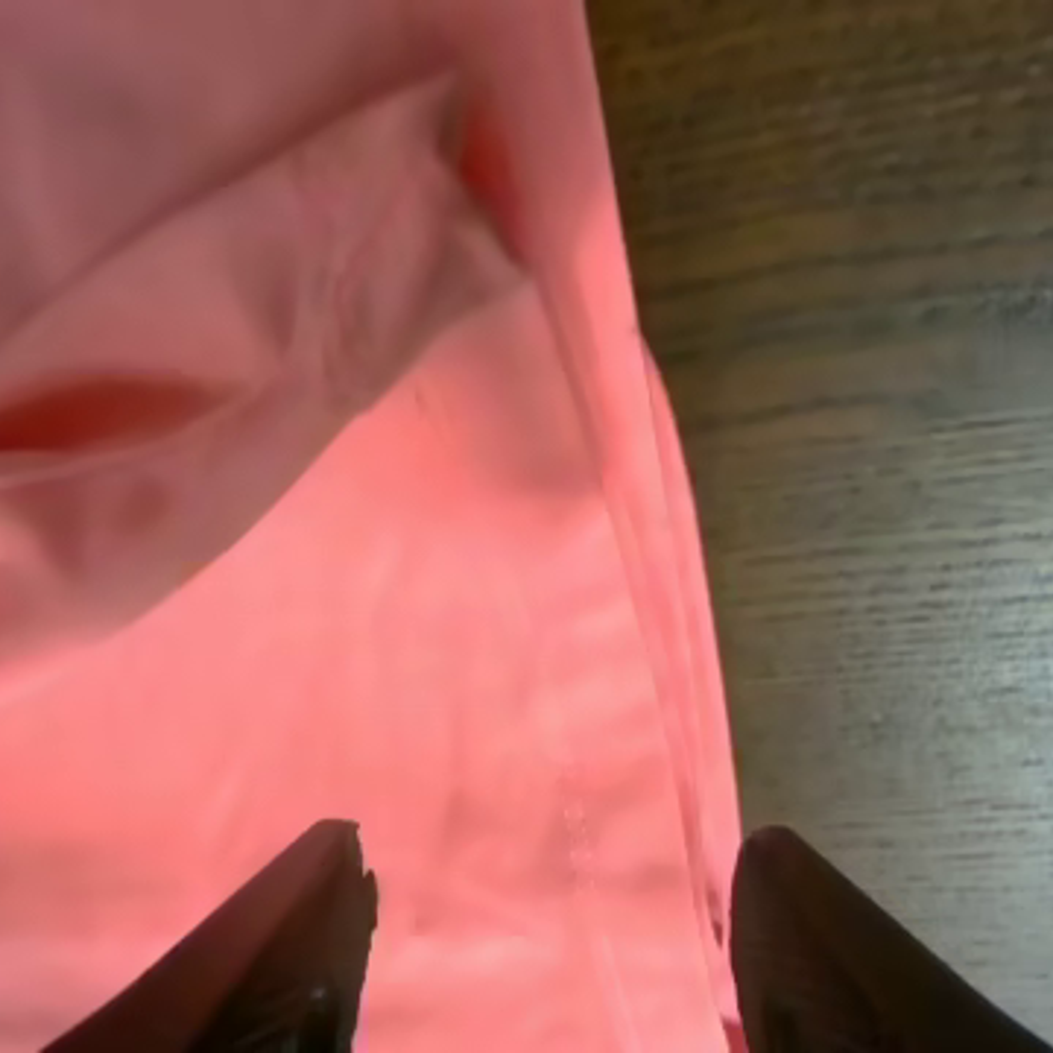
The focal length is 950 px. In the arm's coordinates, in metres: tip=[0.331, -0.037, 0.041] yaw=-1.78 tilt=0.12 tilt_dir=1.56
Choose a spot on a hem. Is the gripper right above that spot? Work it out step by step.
Hem: pixel (633, 674)
Spot straight below the gripper: (590, 613)
Offset right in the picture ≈ 0.007 m
Offset up in the picture ≈ -0.011 m
Picture right, in the arm's axes = (cos(yaw), sin(yaw)) = (cos(-1.78), sin(-1.78)) = (-0.208, -0.978)
Picture up, in the arm's axes = (-sin(yaw), cos(yaw)) = (0.978, -0.208)
Move = offset right × picture right + offset up × picture up = 0.007 × (-0.208, -0.978) + (-0.011) × (0.978, -0.208) = (-0.012, -0.005) m
Goal = tip + move = (0.331, -0.037) + (-0.012, -0.005) = (0.319, -0.042) m
Distance to move = √((-0.012)² + (-0.005)²) = 0.013 m
Lined up (within 0.02 m)? 0.013 < 0.02, so yes
